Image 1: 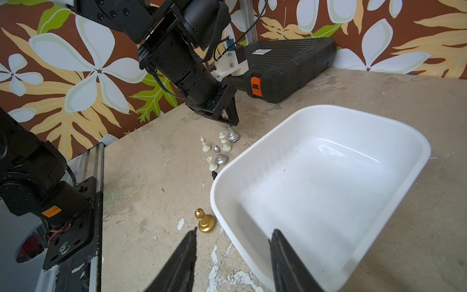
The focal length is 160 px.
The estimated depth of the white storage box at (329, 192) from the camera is 23.4 centimeters.
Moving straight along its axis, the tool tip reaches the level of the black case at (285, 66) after 39.6 centimeters.
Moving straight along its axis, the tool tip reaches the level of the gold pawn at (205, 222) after 10.6 centimeters.
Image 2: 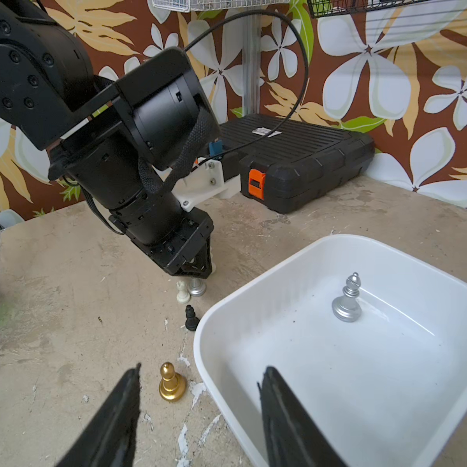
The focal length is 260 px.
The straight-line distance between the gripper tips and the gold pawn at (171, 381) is 17.6 centimeters.
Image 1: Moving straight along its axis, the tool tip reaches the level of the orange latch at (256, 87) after 41.6 centimeters.
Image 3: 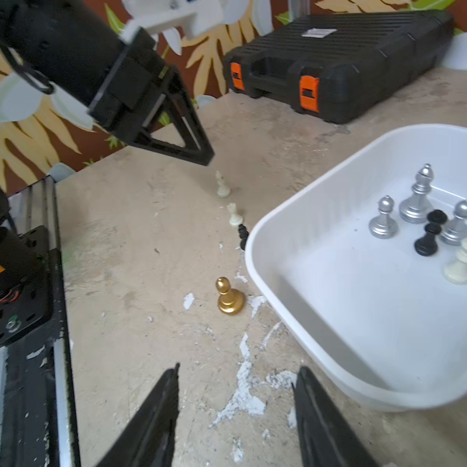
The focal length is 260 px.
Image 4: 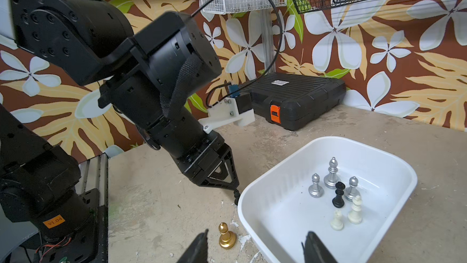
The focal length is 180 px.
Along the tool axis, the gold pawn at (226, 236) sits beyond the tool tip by 11.8 centimeters.
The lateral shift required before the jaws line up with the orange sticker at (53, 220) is 33.7 centimeters left.
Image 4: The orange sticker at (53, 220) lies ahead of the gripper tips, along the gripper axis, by 14.6 centimeters.
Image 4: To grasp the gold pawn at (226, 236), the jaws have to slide left.
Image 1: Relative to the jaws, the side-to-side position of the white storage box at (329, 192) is 13.6 centimeters right.
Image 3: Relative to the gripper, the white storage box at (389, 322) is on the right.
